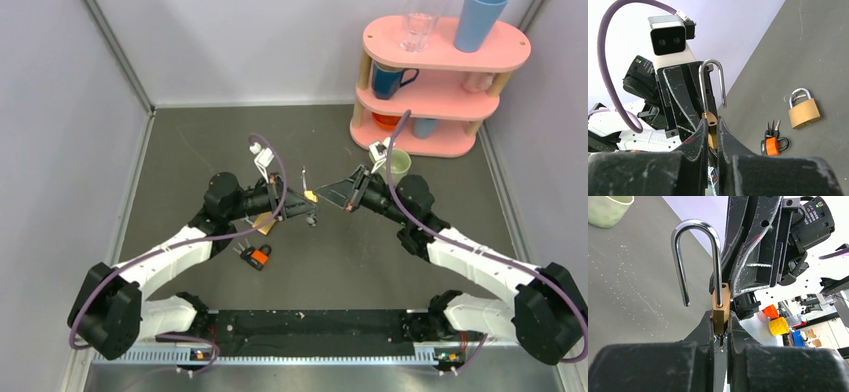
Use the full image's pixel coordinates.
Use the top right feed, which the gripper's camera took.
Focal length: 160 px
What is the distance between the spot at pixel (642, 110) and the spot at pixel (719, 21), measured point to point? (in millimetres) It comes to 521 millimetres.
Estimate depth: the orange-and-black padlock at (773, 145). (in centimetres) Looks like 38.4 centimetres.
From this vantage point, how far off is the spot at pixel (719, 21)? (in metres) Its depth is about 0.678 metres.
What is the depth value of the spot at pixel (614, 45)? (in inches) Around 24.4 inches.
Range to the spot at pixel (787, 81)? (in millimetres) Estimated at 460 millimetres.
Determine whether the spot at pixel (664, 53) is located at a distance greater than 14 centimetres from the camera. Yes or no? Yes.
